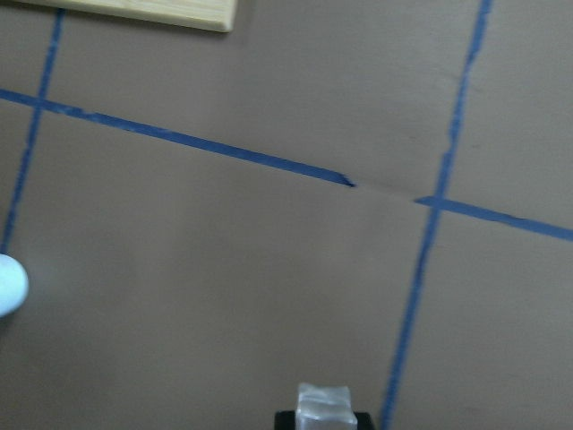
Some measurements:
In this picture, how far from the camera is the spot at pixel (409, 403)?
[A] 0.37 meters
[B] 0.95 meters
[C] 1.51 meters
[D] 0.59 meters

[A] 0.37 meters

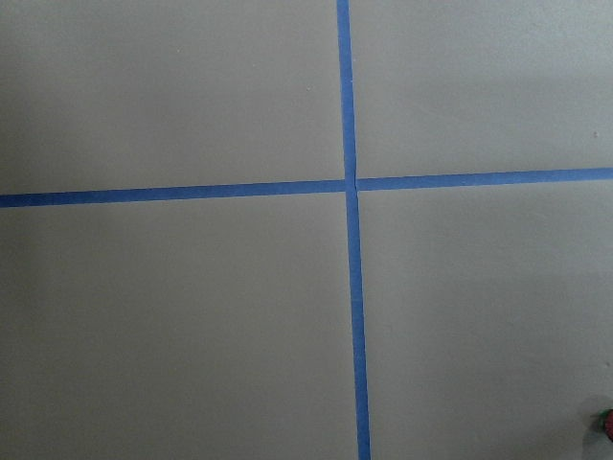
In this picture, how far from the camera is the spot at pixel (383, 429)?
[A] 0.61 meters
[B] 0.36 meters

[B] 0.36 meters

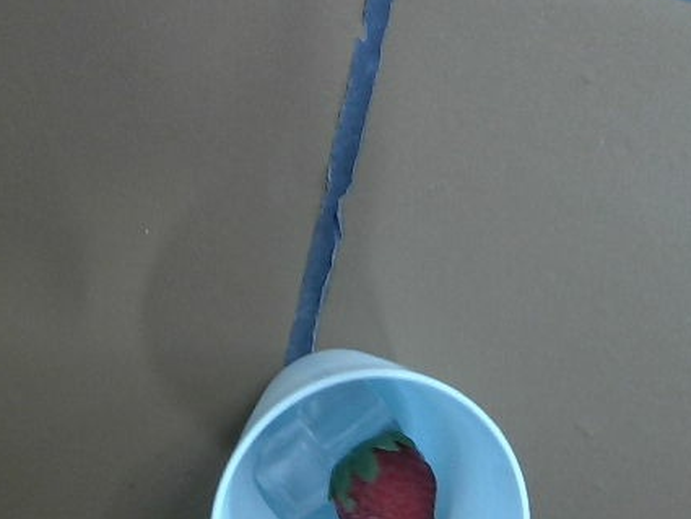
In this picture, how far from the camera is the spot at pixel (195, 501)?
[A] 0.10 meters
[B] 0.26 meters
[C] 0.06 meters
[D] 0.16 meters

[B] 0.26 meters

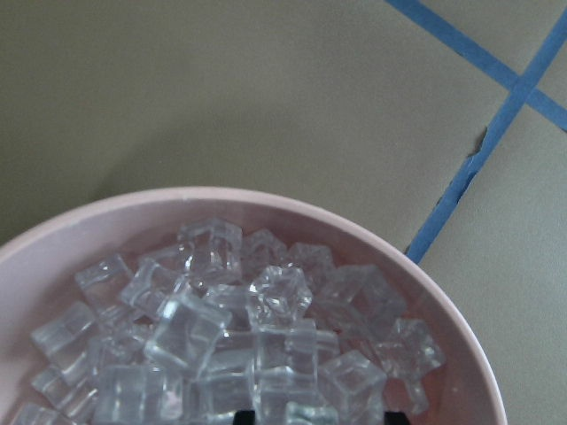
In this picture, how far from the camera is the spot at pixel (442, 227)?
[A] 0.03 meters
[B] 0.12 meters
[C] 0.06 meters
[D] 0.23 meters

[D] 0.23 meters

